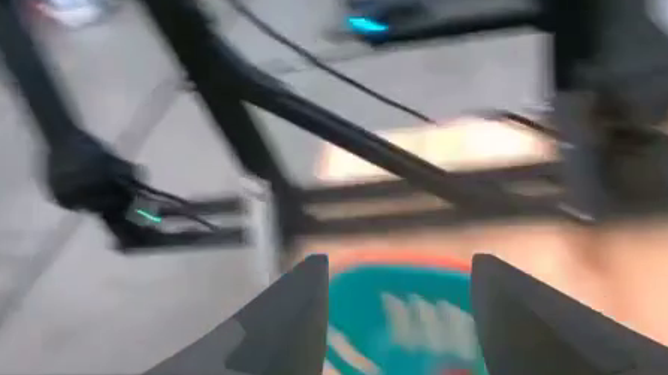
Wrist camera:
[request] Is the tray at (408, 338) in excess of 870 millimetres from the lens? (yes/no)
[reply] No.
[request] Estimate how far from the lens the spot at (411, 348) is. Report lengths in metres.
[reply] 0.426
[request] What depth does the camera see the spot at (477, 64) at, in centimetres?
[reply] 201.7
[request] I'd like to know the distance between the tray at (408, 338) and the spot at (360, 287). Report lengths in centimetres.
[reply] 6.6
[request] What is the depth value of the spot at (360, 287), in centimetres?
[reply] 41.9
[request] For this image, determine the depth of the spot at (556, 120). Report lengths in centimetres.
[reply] 55.1
